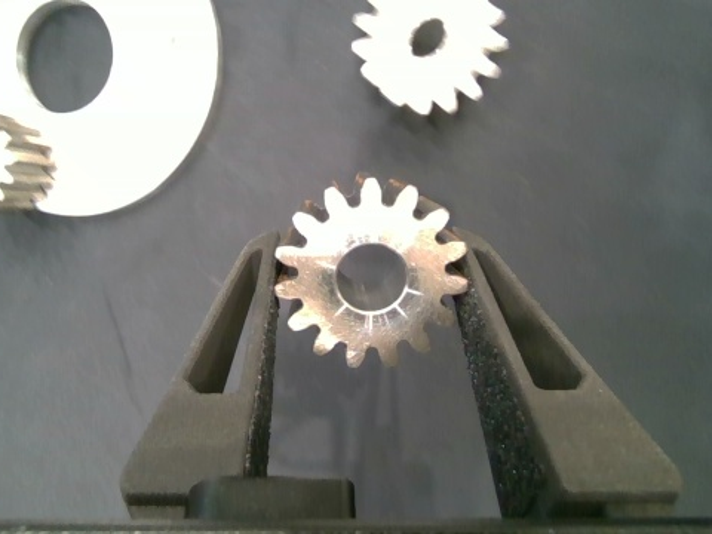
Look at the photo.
<question>How far away from the viewer does the point at (106, 67) sit?
1. 0.947 meters 2. 0.207 meters 3. 0.443 meters</question>
<answer>2.</answer>
<question>Depth to the point at (98, 206), please.
1. 0.209 meters 2. 0.419 meters</question>
<answer>1.</answer>
<question>which one closer to camera, the point at (690, 104) or the point at (445, 288)?
1. the point at (690, 104) 2. the point at (445, 288)</question>
<answer>2.</answer>
<question>Depth reading at the point at (355, 295)?
1. 0.167 meters 2. 0.110 meters</question>
<answer>2.</answer>
